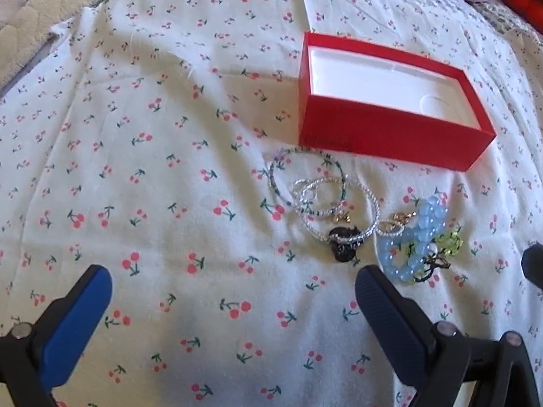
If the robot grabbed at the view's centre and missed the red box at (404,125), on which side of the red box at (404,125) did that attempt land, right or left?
Left
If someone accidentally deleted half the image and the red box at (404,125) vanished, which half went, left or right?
Right
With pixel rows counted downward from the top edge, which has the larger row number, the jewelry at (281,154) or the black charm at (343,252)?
The black charm
